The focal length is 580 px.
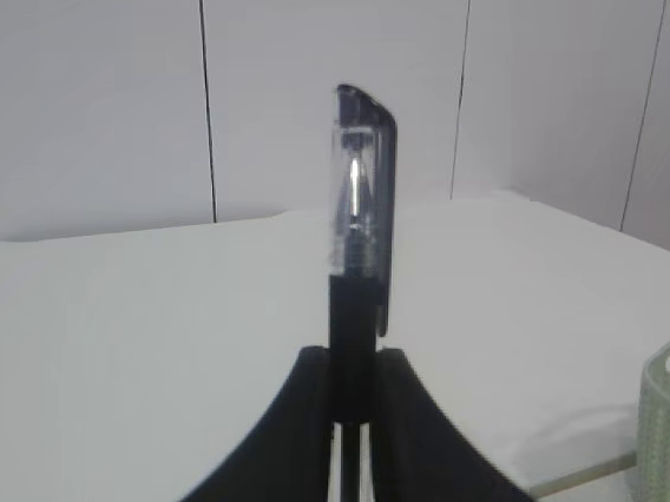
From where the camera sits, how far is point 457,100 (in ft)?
3.087

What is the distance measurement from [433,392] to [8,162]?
601mm

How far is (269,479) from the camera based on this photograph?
0.074 metres

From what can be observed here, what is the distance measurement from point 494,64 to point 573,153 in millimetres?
259

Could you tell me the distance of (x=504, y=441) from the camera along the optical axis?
1.297 ft

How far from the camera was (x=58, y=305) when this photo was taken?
58.4 cm

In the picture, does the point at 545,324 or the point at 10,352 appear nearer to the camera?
the point at 10,352

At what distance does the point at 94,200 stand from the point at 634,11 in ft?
3.099

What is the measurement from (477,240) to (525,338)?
26.0 cm

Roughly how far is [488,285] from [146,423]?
38.2 cm

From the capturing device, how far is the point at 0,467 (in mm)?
369

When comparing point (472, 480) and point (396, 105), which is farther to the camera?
point (396, 105)

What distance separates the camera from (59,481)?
1.174ft

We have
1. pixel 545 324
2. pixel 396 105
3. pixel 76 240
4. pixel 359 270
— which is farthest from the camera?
pixel 396 105

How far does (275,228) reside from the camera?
0.814m

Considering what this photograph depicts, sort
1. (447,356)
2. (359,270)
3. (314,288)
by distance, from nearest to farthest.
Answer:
(359,270)
(447,356)
(314,288)

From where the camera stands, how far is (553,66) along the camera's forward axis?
98.9 centimetres

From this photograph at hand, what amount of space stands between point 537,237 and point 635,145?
50.9 cm

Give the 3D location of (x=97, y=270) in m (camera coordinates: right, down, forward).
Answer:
(-0.270, 0.022, 0.668)

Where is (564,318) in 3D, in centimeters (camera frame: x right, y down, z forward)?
(22.2, 6.6, 56.4)

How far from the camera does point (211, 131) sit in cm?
81.3

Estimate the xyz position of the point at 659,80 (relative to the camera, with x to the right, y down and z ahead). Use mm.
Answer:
(615, -323, 1095)

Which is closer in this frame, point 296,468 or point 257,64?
point 296,468
